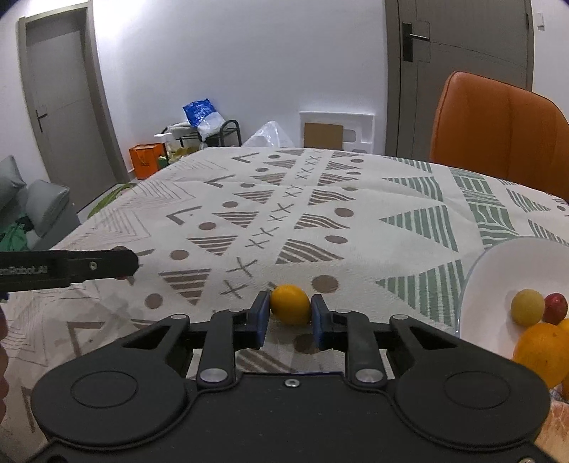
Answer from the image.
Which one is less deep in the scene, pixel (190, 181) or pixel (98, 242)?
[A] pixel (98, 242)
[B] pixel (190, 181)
A
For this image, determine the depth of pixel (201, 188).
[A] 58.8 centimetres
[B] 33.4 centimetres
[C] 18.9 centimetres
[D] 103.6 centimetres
B
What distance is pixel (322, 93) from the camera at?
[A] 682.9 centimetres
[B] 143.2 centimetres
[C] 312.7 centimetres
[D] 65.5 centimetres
B
